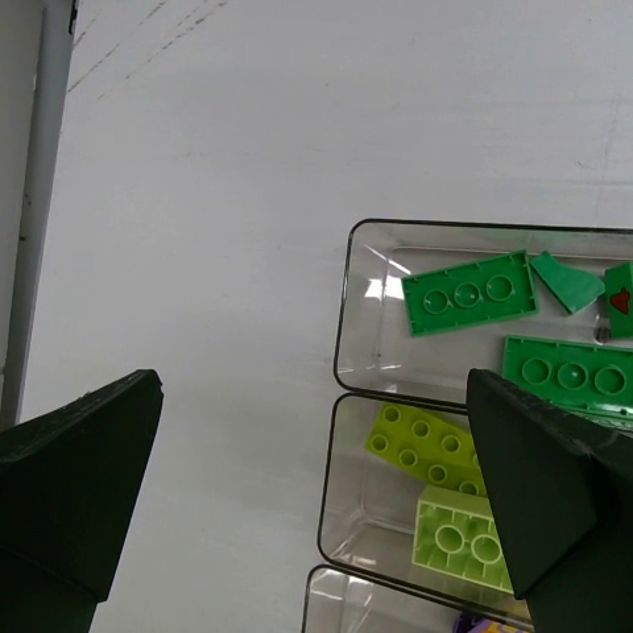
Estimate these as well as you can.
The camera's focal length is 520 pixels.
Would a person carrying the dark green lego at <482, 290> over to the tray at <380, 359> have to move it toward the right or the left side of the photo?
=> left
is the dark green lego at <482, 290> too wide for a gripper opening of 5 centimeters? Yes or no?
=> No
